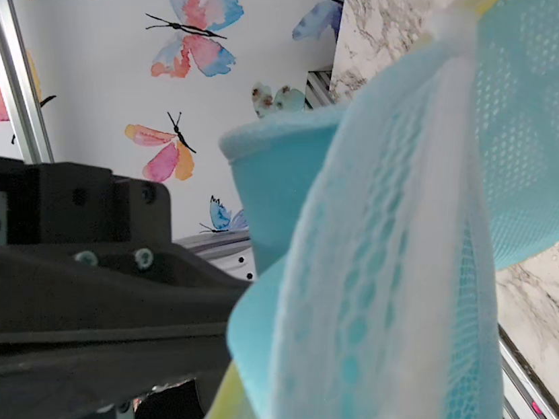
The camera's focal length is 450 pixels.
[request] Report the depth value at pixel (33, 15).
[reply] Roughly 558 mm.
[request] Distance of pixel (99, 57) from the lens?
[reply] Roughly 612 mm.
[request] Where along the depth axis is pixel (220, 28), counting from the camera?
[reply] Roughly 637 mm.
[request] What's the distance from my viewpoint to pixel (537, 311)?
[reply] Roughly 349 mm.
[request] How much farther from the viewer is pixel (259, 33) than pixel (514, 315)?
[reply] Roughly 280 mm.
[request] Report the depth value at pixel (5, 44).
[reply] Roughly 548 mm.
